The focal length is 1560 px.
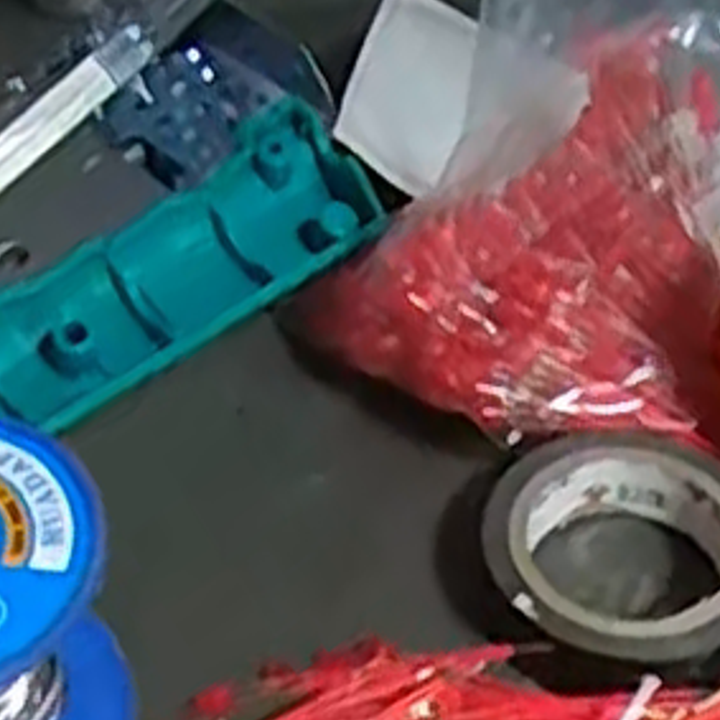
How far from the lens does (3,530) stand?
0.277m

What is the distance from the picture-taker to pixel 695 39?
33.4cm

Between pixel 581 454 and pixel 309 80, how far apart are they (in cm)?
14.3

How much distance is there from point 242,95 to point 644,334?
14.3cm

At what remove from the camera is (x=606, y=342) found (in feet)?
1.158

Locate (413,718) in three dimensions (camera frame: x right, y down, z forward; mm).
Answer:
(11, 72, 315)

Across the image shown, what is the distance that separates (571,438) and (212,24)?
0.168 metres

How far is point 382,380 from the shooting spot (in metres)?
0.376

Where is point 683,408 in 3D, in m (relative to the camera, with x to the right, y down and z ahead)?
(0.073, 0.011, 0.353)

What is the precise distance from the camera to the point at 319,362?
39.5 cm

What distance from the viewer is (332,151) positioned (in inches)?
15.79

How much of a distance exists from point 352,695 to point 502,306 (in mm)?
94

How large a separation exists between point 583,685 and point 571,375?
7.0cm

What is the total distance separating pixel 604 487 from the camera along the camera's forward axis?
1.158 feet

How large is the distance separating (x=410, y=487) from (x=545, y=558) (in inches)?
1.46

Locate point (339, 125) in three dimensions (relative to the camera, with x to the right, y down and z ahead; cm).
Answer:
(-0.5, -6.1, 40.8)

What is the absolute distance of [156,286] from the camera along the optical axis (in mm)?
374

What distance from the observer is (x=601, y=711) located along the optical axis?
0.315m
